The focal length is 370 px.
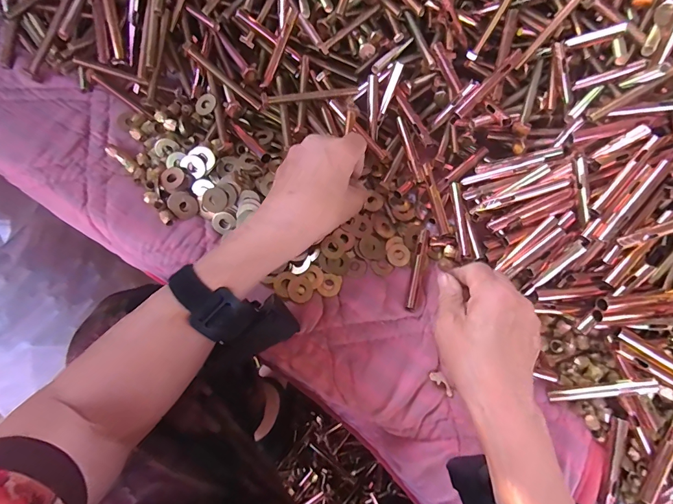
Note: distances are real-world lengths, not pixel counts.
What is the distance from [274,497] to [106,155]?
0.39 meters

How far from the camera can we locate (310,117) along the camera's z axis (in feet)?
1.31

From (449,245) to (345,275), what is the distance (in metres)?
0.12

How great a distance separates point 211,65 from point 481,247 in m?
0.36

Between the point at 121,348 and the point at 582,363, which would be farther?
the point at 582,363

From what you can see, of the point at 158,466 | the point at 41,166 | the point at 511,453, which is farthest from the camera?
the point at 41,166

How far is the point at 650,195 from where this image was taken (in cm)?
32.9

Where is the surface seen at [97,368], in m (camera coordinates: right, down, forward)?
(-0.163, 0.079, 0.252)

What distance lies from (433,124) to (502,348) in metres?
0.26

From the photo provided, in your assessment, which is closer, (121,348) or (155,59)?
(121,348)

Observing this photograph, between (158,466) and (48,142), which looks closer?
(158,466)

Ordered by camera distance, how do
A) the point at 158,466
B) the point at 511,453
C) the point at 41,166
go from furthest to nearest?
the point at 41,166 → the point at 158,466 → the point at 511,453

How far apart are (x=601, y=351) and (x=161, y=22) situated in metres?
0.55

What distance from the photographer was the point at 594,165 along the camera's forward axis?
0.34 m

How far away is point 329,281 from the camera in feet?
1.21

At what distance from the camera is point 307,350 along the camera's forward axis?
13.69 inches

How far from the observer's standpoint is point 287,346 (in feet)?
1.15

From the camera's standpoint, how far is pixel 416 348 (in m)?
0.36

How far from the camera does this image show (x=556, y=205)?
363 millimetres

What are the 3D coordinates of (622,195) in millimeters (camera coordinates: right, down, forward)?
(259, -51, 335)

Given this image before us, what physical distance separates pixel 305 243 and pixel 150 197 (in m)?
0.18

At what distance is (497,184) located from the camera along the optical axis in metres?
0.39

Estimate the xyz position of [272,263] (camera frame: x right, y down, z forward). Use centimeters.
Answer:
(-4.9, 0.9, 28.7)
